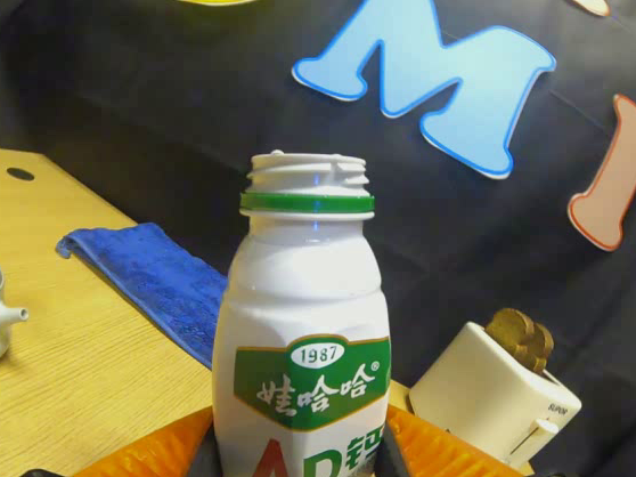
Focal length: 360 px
If the blue towel located at column 173, row 285 were slid sideways to the farther side edge of the photo, which edge would it reach, left or right?
[a] left
[b] right
[b] right
If you covered the right half of this photo with your hand, would most of the blue towel located at column 173, row 285 still be visible?
[a] yes
[b] no
[a] yes
